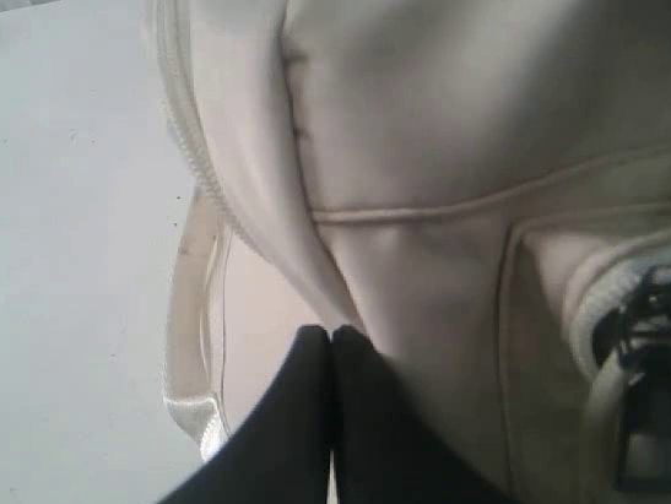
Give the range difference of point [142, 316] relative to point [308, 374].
Roughly 0.22 meters.

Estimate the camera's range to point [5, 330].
Roughly 0.32 meters.

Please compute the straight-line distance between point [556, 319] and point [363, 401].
Roughly 0.04 meters.

